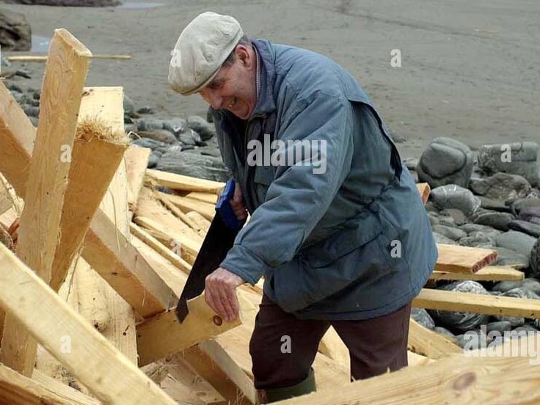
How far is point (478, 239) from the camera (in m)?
7.238
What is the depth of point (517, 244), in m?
7.281
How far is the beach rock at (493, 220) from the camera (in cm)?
793.8
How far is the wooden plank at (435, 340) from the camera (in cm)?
458.2
